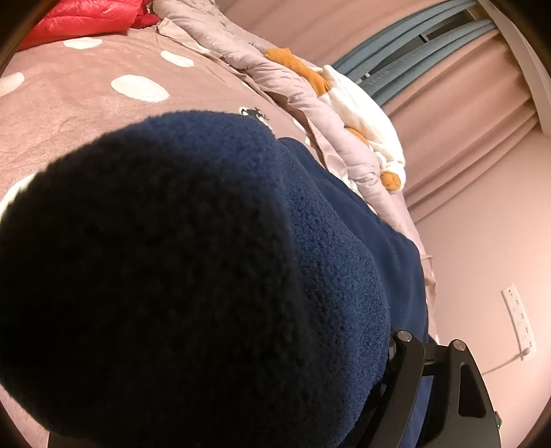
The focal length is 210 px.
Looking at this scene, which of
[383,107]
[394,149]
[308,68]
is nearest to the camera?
[308,68]

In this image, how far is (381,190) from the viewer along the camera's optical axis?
508mm

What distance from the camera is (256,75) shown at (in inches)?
15.53

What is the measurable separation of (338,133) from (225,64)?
0.30 metres

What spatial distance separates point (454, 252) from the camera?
3.111 ft

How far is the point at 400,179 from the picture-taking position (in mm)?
677

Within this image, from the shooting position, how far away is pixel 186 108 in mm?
180

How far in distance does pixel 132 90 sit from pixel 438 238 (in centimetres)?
159.3

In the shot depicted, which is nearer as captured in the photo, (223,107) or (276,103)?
(223,107)

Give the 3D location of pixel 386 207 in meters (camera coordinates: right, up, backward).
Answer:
(0.307, 0.078, -0.520)

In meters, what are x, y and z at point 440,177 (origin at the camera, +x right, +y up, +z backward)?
(1.151, 0.405, -1.086)

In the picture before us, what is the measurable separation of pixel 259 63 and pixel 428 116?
1.14 meters

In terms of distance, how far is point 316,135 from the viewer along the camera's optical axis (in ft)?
1.32

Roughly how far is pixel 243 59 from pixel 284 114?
208 mm

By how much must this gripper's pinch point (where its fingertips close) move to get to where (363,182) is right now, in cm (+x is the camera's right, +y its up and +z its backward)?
(22.3, 17.0, -35.3)

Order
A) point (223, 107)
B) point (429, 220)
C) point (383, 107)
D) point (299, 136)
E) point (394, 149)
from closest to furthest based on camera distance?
point (223, 107), point (299, 136), point (394, 149), point (383, 107), point (429, 220)

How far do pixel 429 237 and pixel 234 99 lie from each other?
1.47 m

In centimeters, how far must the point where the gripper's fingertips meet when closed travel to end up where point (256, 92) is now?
42.1

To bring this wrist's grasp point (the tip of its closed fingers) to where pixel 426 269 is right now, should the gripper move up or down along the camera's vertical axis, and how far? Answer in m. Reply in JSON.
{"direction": "down", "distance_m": 0.082}

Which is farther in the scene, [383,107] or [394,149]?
[383,107]

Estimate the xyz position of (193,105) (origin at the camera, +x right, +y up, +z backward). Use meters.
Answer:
(-0.092, 0.147, -0.192)

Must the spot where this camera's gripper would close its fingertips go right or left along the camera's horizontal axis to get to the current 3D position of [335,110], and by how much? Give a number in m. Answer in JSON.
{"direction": "right", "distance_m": 0.192}

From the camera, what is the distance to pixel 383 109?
959 millimetres

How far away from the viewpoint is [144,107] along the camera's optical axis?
136 millimetres

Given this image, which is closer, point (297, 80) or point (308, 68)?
point (297, 80)

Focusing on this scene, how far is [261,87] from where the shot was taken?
0.39 meters

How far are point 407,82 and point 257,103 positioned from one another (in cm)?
113.9
